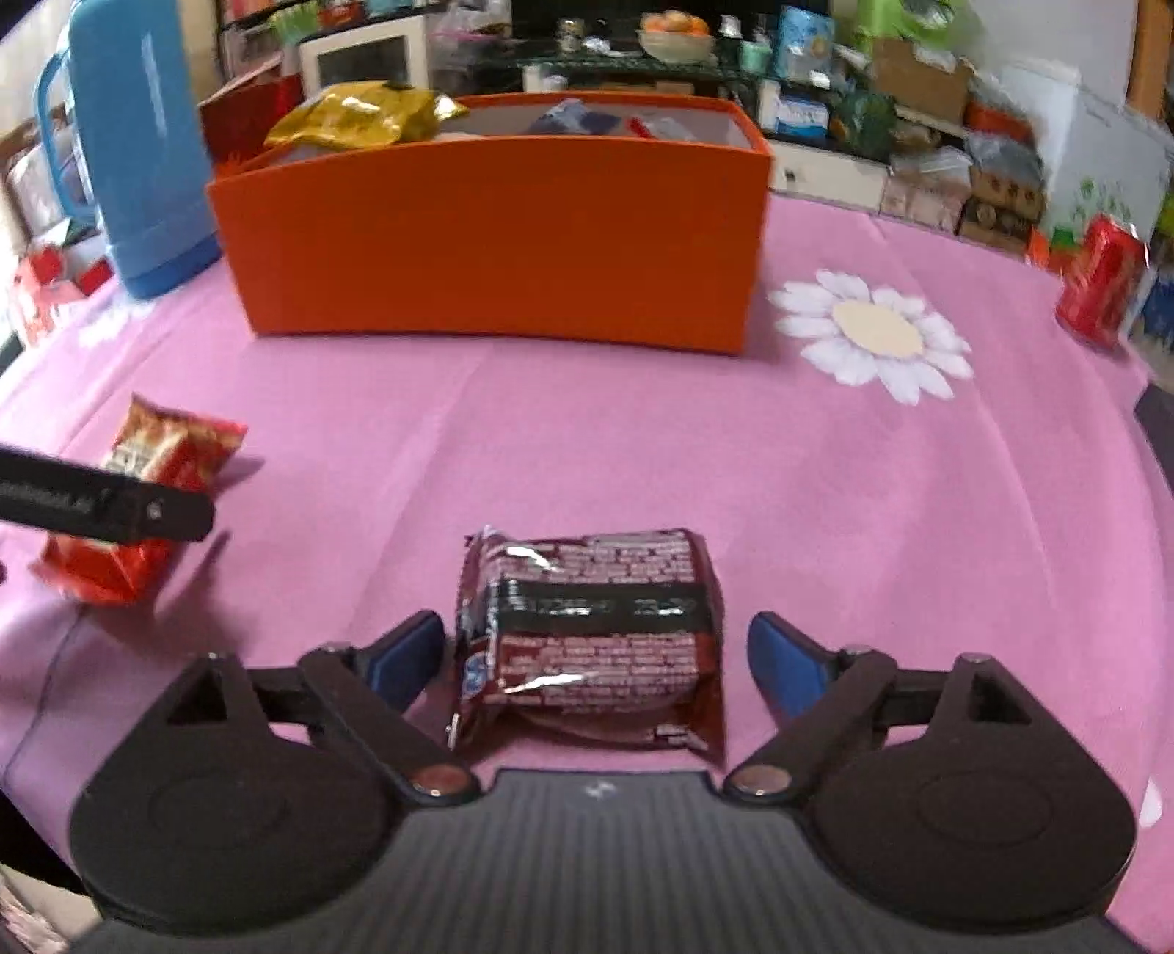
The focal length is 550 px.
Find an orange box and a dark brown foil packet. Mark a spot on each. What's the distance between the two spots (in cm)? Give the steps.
Orange box: at (499, 243), depth ≈ 22.0 cm
Dark brown foil packet: at (587, 630), depth ≈ 12.5 cm
Difference across the image ≈ 14.6 cm
Depth difference = 22.0 - 12.5 = 9.5 cm
Total distance = √(difference across the image² + depth difference²) = √(14.6² + 9.5²) = 17.4 cm
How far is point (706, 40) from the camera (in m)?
1.108
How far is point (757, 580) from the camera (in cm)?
17.1
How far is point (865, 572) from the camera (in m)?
0.173
